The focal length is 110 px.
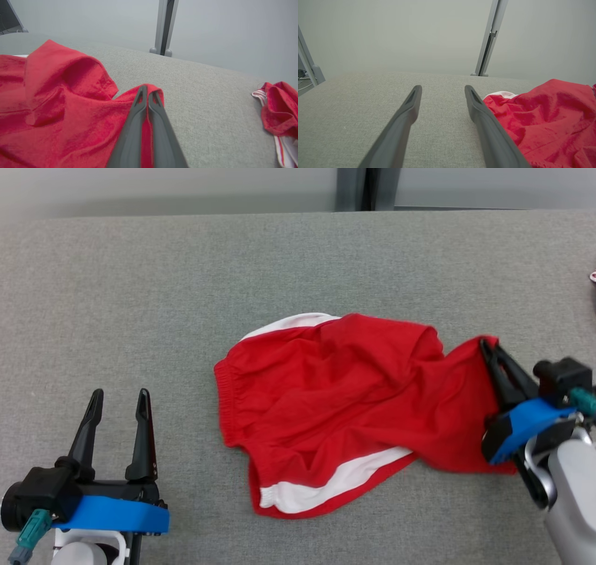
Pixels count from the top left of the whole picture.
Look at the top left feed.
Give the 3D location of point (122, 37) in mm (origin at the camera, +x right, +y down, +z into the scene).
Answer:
(-150, -313, 650)

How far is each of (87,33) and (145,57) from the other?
1.951ft

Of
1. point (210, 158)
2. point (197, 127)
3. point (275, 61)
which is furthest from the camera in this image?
point (275, 61)

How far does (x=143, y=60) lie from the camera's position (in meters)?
0.29

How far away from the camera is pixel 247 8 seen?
419 millimetres

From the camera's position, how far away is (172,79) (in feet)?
0.77

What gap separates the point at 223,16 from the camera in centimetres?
46.0

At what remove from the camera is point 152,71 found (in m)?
0.25

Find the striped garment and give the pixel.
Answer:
(279, 112)

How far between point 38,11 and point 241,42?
1.18m

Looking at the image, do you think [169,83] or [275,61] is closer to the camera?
[169,83]

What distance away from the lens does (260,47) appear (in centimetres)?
48.9

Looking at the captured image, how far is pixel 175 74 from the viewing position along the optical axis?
250 mm

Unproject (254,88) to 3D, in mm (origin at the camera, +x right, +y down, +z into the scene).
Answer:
(230, -9, 241)

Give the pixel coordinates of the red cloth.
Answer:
(58, 105)

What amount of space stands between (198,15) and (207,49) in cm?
16.8

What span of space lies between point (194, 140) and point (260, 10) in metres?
0.59

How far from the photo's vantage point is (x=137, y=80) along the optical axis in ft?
0.72

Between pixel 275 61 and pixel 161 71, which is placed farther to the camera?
pixel 275 61
